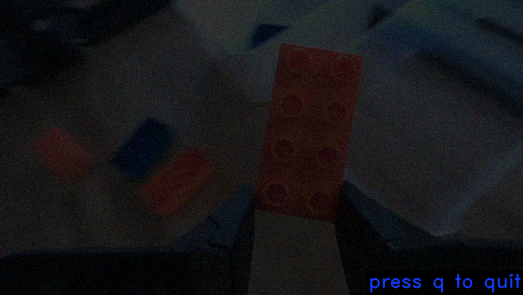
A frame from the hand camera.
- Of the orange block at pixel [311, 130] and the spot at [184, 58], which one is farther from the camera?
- The spot at [184, 58]
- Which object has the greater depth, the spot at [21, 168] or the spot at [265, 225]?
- The spot at [21, 168]
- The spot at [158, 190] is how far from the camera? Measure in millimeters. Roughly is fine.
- Approx. 244 millimetres
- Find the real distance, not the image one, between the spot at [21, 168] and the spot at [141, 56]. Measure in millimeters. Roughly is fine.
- Approx. 201 millimetres
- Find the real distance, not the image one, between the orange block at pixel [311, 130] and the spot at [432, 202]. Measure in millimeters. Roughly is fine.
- Approx. 183 millimetres
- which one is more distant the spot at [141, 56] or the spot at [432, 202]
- The spot at [141, 56]
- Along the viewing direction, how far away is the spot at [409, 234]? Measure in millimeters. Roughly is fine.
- Approx. 64 millimetres
